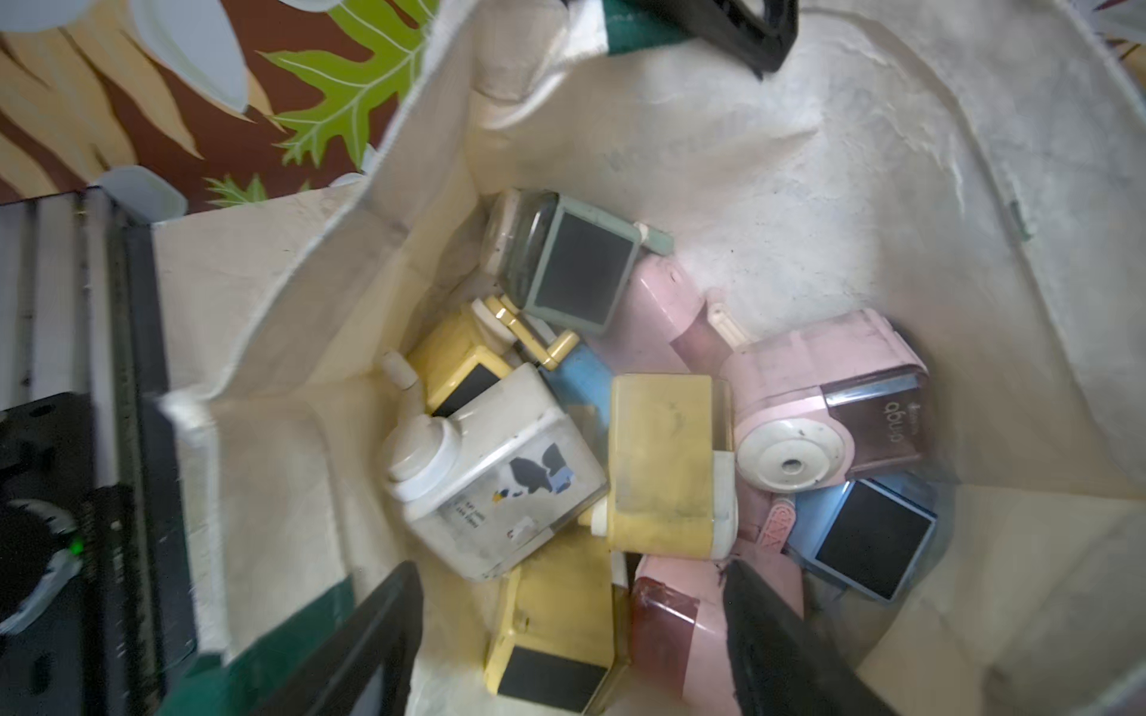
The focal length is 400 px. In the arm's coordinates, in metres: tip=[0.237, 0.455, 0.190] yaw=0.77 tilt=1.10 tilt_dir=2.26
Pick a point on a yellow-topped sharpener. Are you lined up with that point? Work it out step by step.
Yellow-topped sharpener: at (558, 650)
Spot straight below the gripper: (533, 624)
Offset right in the picture ≈ 0.011 m
Offset up in the picture ≈ -0.009 m
Picture right, in the arm's axes = (cos(yaw), sin(yaw)) = (cos(0.77), sin(0.77)) = (0.718, 0.696)
Picture up, in the arm's axes = (-sin(yaw), cos(yaw)) = (-0.696, 0.718)
Move = offset right × picture right + offset up × picture up = 0.011 × (0.718, 0.696) + (-0.009) × (-0.696, 0.718) = (0.014, 0.001) m
Goal = tip + move = (0.237, 0.455) + (0.014, 0.001) = (0.251, 0.456) m
Distance to move = √(0.014² + 0.001²) = 0.014 m
Lined up (within 0.02 m)? 0.014 < 0.02, so yes
